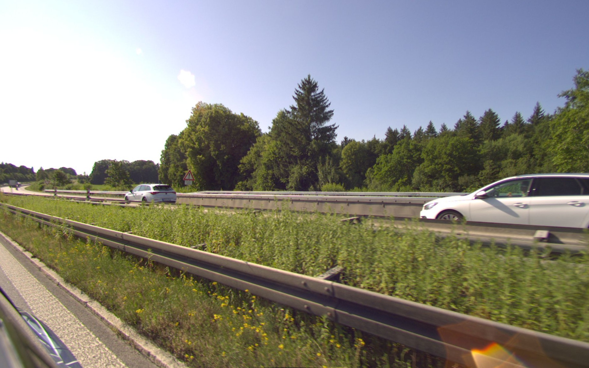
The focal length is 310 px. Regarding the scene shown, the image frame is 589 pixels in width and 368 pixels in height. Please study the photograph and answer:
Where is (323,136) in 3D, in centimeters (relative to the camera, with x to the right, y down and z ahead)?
(441, -593, 4029)

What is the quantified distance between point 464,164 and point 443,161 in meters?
4.73

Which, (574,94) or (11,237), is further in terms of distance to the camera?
(574,94)

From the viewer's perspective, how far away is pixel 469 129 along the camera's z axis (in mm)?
78468

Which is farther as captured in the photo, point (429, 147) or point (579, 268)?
point (429, 147)

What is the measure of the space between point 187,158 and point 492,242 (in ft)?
266

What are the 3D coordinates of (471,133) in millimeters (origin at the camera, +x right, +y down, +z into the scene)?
(46707, -12331, 78484)

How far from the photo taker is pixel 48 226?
854 centimetres

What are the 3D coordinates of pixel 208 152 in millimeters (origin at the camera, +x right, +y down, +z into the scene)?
(-16734, -6091, 62903)

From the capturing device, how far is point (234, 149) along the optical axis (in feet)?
202

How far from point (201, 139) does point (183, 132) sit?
16.7 ft

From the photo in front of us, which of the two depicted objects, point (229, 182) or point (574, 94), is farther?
point (229, 182)

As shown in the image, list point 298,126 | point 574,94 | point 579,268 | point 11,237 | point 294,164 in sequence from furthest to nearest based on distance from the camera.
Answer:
point 294,164
point 298,126
point 574,94
point 11,237
point 579,268

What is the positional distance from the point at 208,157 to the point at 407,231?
6382cm

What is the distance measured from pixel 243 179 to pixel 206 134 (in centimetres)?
1256

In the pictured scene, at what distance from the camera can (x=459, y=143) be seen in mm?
70045

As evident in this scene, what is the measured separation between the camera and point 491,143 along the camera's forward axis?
2850 inches

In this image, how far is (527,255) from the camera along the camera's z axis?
2.18 metres

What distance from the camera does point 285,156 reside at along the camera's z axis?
40475mm

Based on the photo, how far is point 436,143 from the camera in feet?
245

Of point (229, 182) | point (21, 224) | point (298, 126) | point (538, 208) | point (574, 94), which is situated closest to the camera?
point (538, 208)

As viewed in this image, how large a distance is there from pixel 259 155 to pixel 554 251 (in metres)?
52.8

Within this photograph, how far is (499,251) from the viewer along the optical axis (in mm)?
2239
